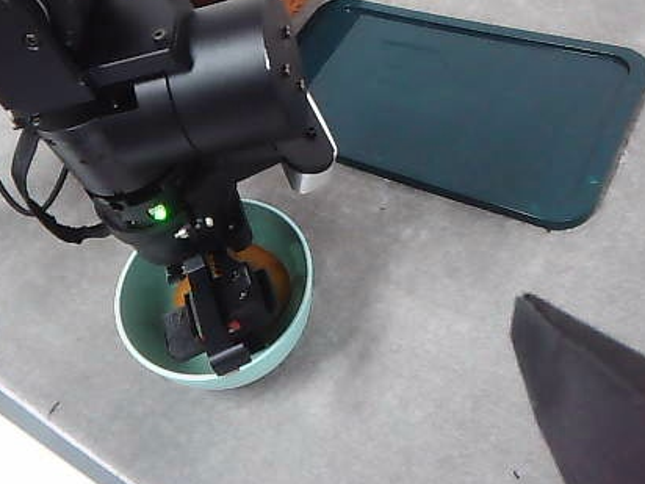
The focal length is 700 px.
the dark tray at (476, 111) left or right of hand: right
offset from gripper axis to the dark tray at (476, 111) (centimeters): right by 16.2, down by 8.8
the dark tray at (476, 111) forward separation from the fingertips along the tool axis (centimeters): 38.1
